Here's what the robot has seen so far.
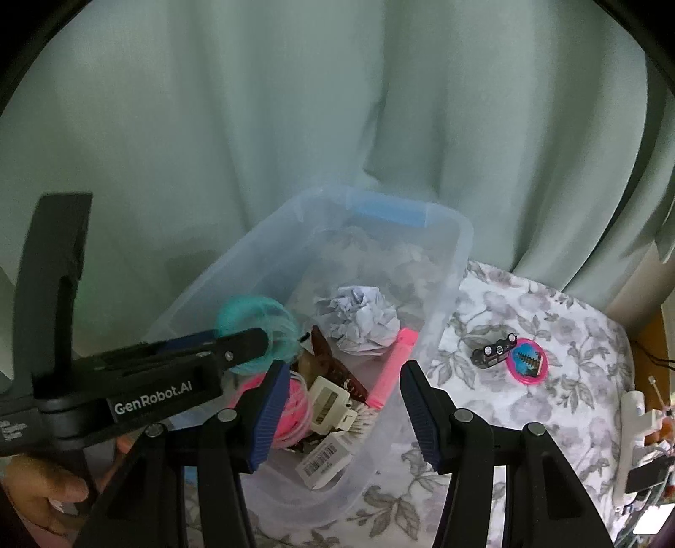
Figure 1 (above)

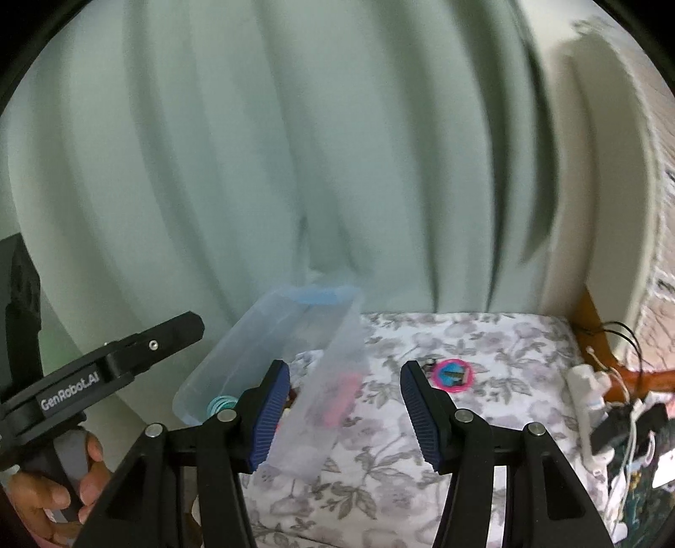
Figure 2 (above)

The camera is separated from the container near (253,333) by 449 mm.
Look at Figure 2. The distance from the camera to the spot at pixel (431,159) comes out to 342 mm.
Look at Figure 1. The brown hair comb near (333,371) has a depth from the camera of 272 mm.
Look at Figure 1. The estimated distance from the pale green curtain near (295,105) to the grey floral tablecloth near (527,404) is 485 mm.
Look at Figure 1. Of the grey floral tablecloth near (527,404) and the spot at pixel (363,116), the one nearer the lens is the grey floral tablecloth near (527,404).
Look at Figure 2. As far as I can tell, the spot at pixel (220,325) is 489 mm from the camera.
